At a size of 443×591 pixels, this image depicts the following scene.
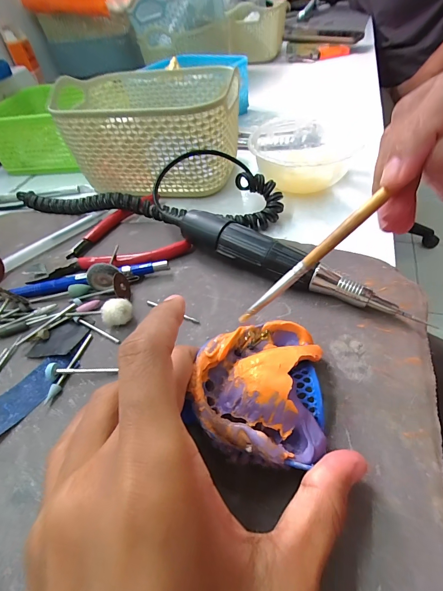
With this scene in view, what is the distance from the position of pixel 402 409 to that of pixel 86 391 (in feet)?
0.549

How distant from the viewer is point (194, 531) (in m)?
0.081

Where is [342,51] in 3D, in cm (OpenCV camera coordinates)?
(23.6, -47.7, 62.3)

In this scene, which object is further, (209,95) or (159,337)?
(209,95)

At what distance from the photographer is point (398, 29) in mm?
855

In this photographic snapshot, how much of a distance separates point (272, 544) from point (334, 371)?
3.70 inches

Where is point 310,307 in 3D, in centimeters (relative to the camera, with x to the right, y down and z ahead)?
(5.8, 0.8, 20.9)

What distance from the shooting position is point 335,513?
0.371 feet

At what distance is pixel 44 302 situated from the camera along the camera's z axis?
23.2cm

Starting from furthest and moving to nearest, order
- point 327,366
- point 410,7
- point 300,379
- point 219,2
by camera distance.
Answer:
1. point 410,7
2. point 219,2
3. point 327,366
4. point 300,379

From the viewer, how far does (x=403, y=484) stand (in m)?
0.136

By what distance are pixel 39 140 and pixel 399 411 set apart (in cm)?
41.7

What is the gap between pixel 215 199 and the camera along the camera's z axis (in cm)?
30.8

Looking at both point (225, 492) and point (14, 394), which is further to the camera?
point (14, 394)

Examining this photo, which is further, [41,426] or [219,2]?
[219,2]

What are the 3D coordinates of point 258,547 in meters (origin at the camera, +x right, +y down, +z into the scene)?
(0.011, 0.078, 0.099)

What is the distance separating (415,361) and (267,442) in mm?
103

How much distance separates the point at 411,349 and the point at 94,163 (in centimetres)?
29.9

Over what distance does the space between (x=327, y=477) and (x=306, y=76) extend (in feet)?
2.440

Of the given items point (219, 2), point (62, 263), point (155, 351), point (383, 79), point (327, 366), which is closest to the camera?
point (155, 351)

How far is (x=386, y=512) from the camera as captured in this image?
13.0 centimetres

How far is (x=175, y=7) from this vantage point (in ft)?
1.467

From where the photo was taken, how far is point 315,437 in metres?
0.140
